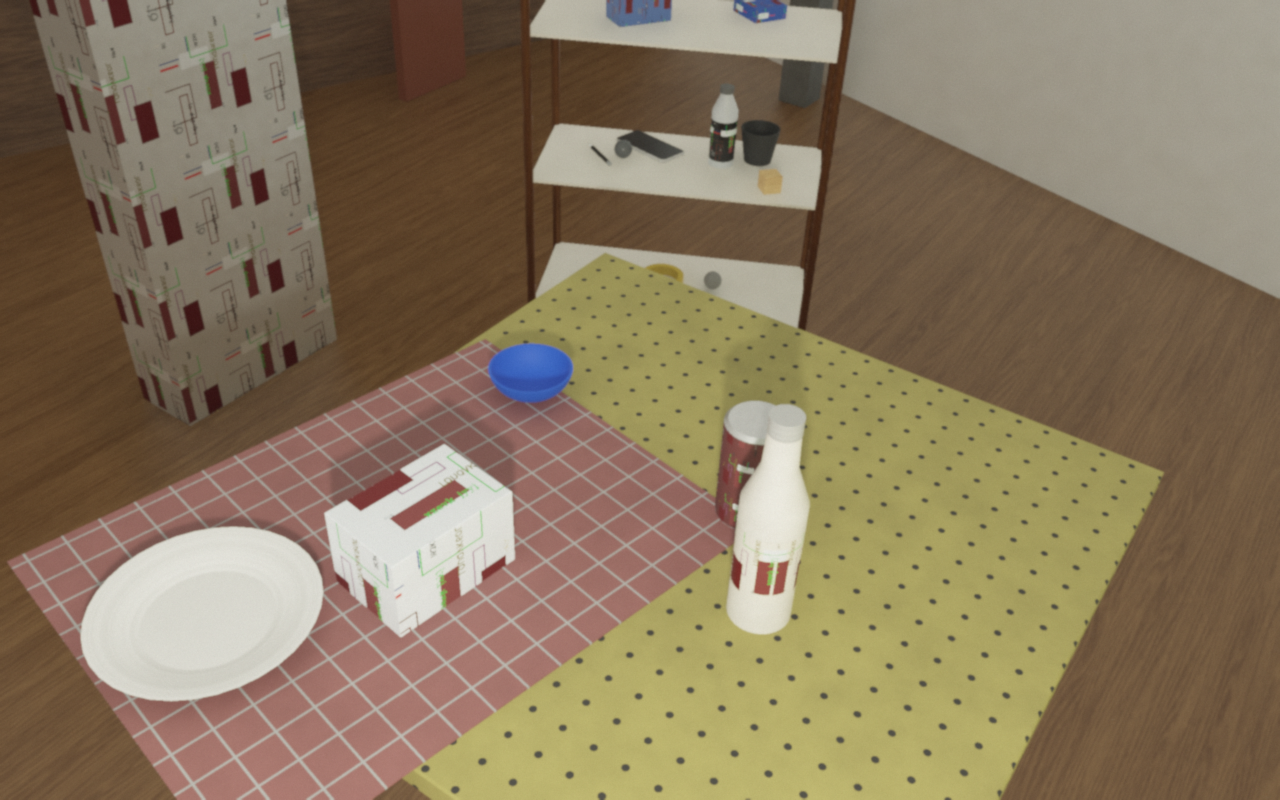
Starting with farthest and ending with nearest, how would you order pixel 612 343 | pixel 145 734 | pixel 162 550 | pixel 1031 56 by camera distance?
pixel 1031 56 → pixel 612 343 → pixel 162 550 → pixel 145 734

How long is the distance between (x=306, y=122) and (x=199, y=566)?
3309 mm

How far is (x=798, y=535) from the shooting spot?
968 millimetres

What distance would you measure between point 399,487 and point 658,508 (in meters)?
0.271

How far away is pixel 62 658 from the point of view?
212.6 centimetres

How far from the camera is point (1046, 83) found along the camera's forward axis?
3720 mm

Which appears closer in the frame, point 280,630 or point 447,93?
point 280,630

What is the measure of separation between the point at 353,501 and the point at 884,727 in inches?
19.91

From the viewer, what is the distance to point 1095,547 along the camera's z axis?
1.140 m

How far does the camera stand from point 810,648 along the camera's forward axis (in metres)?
1.021

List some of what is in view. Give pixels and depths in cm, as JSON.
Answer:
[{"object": "box", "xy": [421, 538], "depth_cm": 98.5}, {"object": "bottle", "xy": [770, 529], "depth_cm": 95.3}]

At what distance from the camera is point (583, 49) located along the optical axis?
474.0cm

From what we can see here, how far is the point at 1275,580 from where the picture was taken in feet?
7.916

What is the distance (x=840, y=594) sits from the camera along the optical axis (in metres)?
1.075

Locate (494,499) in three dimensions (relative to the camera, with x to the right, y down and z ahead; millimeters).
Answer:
(-133, 91, 1028)

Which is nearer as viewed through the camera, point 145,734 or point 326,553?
point 145,734

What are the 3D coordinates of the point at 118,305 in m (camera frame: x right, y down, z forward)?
(-1.195, -0.217, 2.585)

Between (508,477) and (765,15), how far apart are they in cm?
145.4
